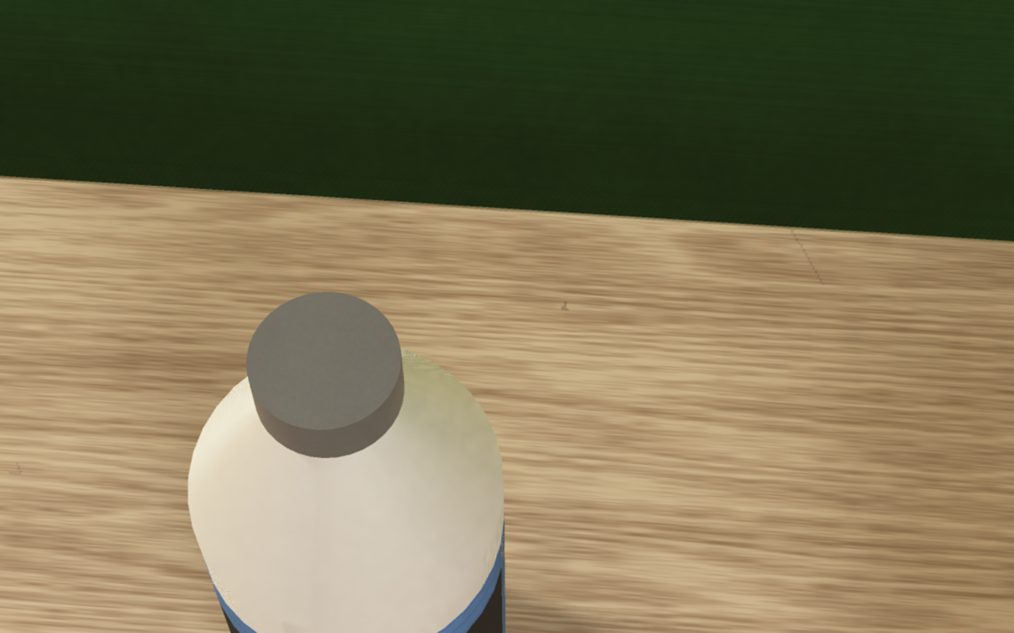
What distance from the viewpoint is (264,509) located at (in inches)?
16.33

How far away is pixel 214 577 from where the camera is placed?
441 mm

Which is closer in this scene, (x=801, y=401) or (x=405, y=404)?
(x=405, y=404)

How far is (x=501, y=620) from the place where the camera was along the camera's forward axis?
0.50m

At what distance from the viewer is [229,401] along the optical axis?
1.449ft

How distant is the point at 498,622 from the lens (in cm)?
49.4

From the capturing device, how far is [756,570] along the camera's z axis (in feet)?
1.88

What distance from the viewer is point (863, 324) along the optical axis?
0.61 meters

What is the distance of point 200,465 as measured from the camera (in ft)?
1.44

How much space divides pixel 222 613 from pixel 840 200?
0.47 meters

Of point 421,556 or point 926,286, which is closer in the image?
point 421,556

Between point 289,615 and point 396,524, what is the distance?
0.03 metres

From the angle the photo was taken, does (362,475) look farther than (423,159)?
No

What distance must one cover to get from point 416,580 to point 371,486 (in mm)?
28

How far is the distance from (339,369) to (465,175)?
0.57 metres

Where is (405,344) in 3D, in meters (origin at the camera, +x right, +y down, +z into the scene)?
(-0.030, 0.008, 0.609)

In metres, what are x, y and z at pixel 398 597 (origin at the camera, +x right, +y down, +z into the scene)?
(-0.023, 0.059, 0.424)
